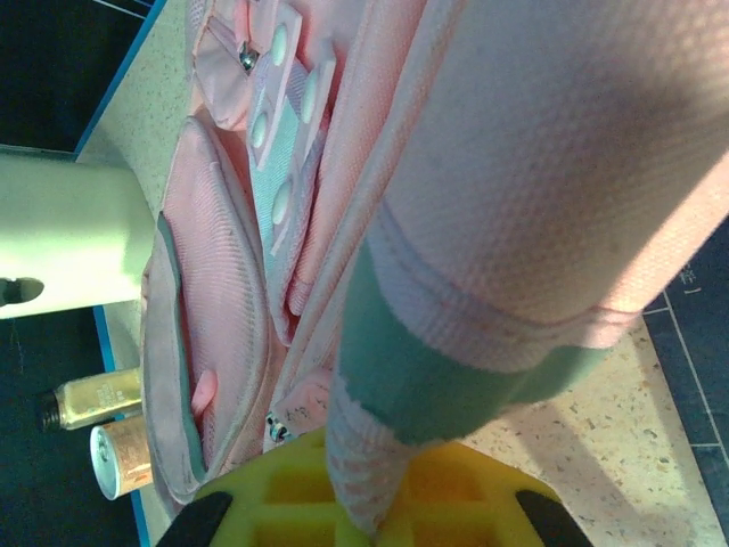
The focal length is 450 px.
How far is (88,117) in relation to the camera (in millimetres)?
611

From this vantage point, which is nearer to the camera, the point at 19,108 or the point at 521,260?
the point at 521,260

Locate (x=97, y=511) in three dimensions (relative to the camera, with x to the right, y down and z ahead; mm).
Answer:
(-364, 315, 597)

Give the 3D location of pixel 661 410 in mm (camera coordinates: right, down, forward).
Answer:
(114, 51, 171)

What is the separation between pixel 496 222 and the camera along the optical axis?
47mm

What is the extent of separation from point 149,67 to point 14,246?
213 millimetres

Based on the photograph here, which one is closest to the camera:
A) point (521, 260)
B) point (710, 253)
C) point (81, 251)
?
point (521, 260)

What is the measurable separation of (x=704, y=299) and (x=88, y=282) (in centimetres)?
49.3

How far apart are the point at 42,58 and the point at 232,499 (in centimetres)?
61.7

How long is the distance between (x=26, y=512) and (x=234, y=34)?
629 mm

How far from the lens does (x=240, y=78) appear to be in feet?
0.749

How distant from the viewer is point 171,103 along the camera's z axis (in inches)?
16.44

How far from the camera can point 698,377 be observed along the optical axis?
0.156 m

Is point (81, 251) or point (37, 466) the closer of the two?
point (81, 251)

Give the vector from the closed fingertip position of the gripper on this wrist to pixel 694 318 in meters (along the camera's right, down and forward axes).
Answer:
(0.114, -0.020, 0.062)

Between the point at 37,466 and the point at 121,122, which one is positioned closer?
the point at 121,122

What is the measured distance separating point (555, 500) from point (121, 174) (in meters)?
0.534

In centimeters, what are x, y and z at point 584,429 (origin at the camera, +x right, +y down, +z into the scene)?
(9.4, 6.5, 19.1)

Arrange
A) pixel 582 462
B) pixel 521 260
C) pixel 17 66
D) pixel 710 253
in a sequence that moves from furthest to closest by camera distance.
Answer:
pixel 17 66 > pixel 582 462 > pixel 710 253 > pixel 521 260

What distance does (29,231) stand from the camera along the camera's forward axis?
0.388m

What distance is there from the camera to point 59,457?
584mm

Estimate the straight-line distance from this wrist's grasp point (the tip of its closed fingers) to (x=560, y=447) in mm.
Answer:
142

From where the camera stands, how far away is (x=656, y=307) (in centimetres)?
16.4

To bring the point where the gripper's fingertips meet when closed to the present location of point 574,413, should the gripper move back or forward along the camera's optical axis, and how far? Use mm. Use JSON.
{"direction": "forward", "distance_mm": 100}

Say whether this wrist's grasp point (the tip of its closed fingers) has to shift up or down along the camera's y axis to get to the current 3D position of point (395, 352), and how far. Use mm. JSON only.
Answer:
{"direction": "up", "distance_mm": 26}

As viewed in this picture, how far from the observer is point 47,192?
1.367ft

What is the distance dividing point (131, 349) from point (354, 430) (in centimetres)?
56.8
